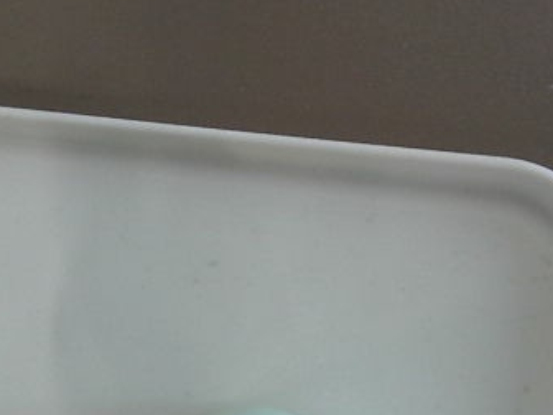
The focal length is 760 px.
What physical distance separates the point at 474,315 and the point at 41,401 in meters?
0.136

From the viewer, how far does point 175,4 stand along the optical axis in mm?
229

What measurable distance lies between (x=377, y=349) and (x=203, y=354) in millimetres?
52

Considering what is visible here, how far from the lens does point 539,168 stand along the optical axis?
196 millimetres

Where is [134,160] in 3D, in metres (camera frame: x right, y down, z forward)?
(-0.043, -0.014, 0.232)

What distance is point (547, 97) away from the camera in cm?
20.2

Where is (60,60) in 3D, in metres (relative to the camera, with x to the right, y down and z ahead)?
(-0.066, -0.045, 0.239)

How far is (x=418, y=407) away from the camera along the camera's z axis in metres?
0.212

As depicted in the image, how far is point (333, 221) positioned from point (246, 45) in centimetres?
5.8

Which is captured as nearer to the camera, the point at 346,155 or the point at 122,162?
the point at 346,155

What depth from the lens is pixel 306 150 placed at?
215 millimetres

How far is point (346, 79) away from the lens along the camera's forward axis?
216mm

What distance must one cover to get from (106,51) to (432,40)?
9.8cm

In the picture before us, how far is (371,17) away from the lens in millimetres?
214

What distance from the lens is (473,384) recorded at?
20.8 centimetres

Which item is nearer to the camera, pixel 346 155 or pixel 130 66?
pixel 346 155

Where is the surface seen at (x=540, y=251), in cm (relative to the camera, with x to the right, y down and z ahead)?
(7.1, 1.2, 20.2)

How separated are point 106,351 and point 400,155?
108mm

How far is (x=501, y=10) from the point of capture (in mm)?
204

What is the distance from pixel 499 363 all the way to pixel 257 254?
75 millimetres
